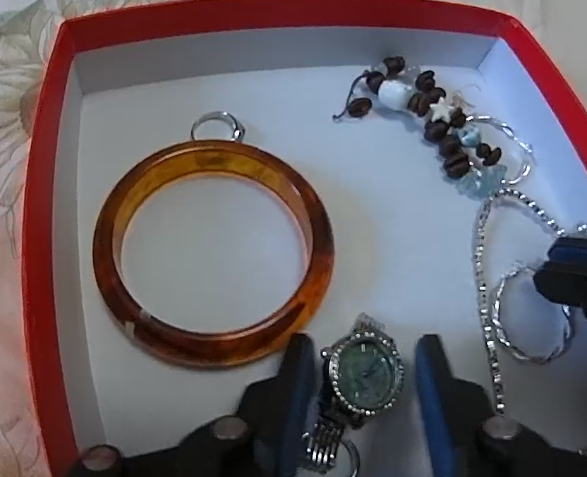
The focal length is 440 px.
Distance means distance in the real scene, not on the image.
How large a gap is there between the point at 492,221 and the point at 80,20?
17.7 cm

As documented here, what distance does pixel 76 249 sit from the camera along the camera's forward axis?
0.129 m

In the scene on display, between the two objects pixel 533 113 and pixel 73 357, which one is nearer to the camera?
pixel 73 357

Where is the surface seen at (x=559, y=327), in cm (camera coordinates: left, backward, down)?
(-10.2, -14.3, 3.5)

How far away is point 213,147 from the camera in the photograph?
0.146m

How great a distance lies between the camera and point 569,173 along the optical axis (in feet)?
0.533

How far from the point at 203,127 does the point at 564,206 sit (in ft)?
0.516

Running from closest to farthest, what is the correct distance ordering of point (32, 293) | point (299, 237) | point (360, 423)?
point (32, 293)
point (360, 423)
point (299, 237)

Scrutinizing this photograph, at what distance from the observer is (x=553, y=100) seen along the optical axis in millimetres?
163

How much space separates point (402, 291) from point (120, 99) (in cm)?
13.0

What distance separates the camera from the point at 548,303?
0.483 feet

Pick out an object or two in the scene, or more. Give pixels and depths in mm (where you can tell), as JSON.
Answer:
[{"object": "shallow red-rimmed tray", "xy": [47, 196], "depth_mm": 112}, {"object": "sparkling silver chain", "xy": [485, 281]}, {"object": "watch", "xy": [365, 379], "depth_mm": 110}, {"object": "small silver ring", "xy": [216, 129]}]

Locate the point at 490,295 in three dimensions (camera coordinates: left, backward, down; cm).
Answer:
(-7.1, -14.5, 2.1)

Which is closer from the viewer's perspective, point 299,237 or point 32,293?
point 32,293

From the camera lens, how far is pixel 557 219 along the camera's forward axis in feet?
0.540

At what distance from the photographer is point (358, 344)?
0.113 meters

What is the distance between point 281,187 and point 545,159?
0.125 m

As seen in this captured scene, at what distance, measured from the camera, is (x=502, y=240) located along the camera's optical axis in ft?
0.515
